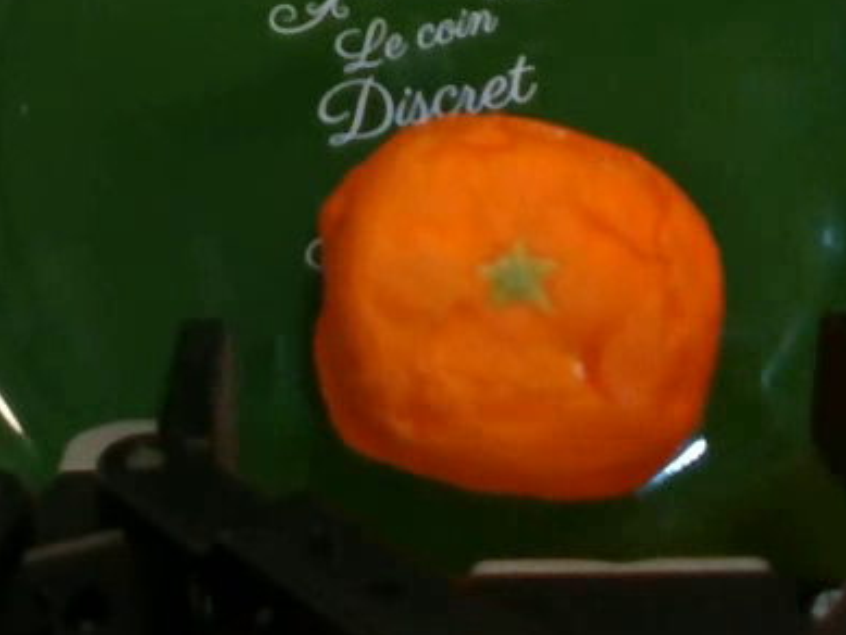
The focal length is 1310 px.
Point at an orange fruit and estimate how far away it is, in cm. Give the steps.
Position in the image: (523, 316)
Edge pixels: (326, 284), (719, 328)
Apparent size = √((719 − 326)² + (328 − 284)²) = 395 px
Physical size ≈ 5.6 cm
Distance = focal length × physical size ÷ apparent size = 1310 × 5.6 ÷ 395 = 18.6 cm
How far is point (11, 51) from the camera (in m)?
0.24
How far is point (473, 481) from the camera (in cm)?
19.0
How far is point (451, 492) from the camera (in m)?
0.22
